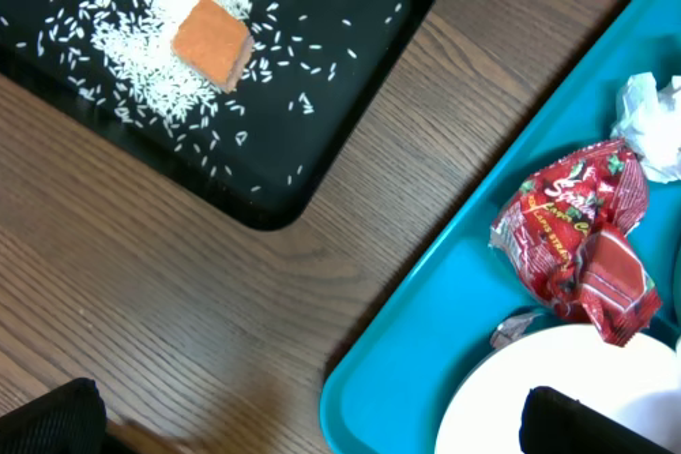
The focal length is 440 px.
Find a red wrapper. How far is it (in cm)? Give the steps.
Position in the image: (574, 212)
Opposite edges: (539, 170), (653, 313)
Apparent size = sqrt((653 - 539)**2 + (313 - 170)**2) = 183 px
Physical size ~ 11.1 cm
Depth = focal length * physical size / apparent size = 440 * 11.1 / 183 = 26.7 cm
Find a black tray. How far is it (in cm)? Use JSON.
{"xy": [271, 171], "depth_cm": 28.9}
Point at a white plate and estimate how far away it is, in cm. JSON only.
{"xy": [631, 382], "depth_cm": 29.5}
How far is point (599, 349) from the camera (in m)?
0.285
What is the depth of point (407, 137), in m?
0.286
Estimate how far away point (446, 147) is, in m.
0.286
